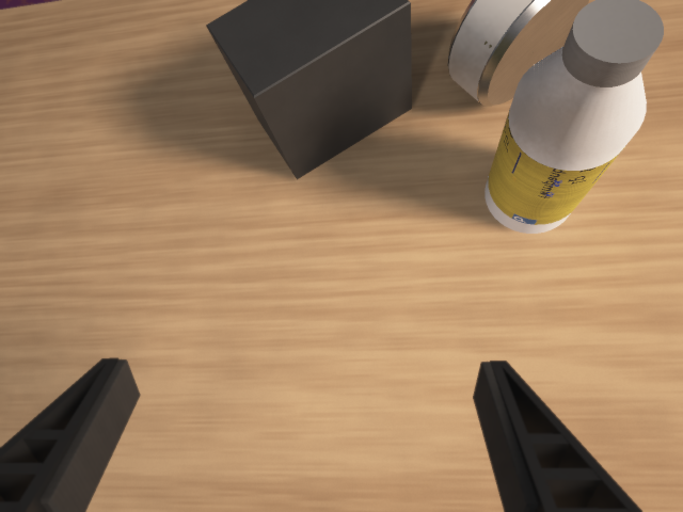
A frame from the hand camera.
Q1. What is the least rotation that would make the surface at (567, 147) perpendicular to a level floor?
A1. Approximately 27 degrees

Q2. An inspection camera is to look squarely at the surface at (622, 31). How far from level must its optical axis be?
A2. Approximately 90 degrees

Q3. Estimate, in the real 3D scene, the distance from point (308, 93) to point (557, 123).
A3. Approximately 0.13 m

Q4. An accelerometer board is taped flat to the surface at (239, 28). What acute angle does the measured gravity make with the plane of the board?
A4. Approximately 90 degrees

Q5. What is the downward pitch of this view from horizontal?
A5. Approximately 70 degrees

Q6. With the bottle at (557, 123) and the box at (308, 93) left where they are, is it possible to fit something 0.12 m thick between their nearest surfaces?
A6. No

